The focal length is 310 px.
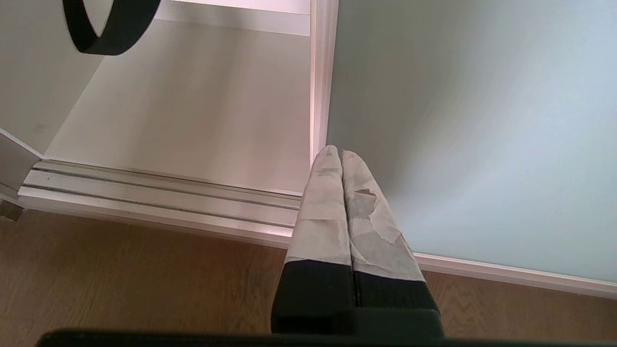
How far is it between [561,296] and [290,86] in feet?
2.342

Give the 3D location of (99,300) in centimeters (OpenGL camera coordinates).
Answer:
(-38.7, -22.9, -55.5)

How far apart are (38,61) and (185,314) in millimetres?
542

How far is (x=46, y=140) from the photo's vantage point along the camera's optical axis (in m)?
0.603

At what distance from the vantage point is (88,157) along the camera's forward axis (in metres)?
0.606

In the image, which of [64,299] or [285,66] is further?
[285,66]

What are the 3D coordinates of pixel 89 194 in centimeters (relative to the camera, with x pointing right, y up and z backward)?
(-42.3, -3.8, -58.0)

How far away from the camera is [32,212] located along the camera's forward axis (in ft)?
2.034

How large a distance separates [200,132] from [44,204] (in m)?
0.334

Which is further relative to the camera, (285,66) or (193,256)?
(285,66)

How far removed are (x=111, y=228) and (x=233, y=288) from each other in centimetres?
27.9

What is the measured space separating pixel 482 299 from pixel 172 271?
0.611m

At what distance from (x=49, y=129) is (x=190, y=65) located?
1.015 feet

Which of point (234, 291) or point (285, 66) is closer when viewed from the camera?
point (234, 291)

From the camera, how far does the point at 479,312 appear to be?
0.600 m

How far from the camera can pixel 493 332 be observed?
1.907 feet

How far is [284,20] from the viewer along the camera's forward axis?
2.358 ft

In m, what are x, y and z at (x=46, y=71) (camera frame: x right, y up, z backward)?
(-0.509, 0.198, -0.582)

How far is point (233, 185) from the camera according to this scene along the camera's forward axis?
59.4cm

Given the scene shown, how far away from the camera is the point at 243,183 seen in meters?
0.596

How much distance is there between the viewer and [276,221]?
572 mm
